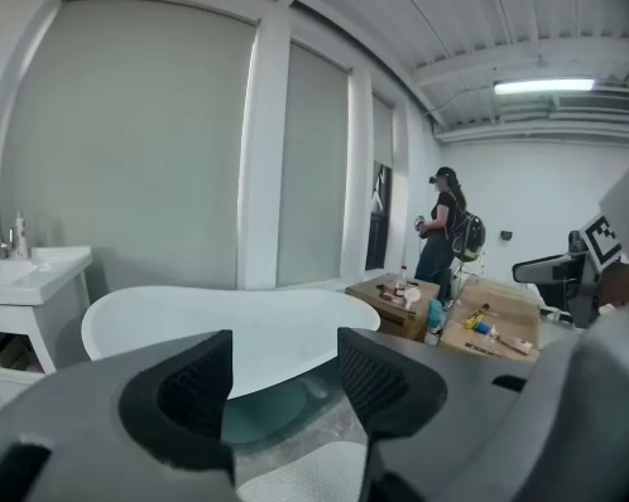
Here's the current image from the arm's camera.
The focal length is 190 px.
**Question:** Depth to point <374, 247>, please.
a: 136 centimeters b: 253 centimeters
**Answer:** b: 253 centimeters

**Question:** Compared to point <258, 304>, how much farther from the lens is point <457, 174>?
a: 184 centimeters b: 131 centimeters
**Answer:** a: 184 centimeters

**Question:** Which is the closer of the two, point <222, 91> or point <145, 322>?
a: point <145, 322> b: point <222, 91>
**Answer:** a: point <145, 322>

**Question:** What's the camera's distance to point <399, 240>?
a: 422 centimeters b: 235 centimeters c: 1360 centimeters d: 758 centimeters
**Answer:** b: 235 centimeters

**Question:** What distance separates point <374, 261> from the camera?
a: 137 centimeters b: 254 centimeters
**Answer:** b: 254 centimeters

**Question:** Find the distance between point <399, 240> and point <222, 91>.
a: 237 centimeters b: 410 centimeters
**Answer:** a: 237 centimeters

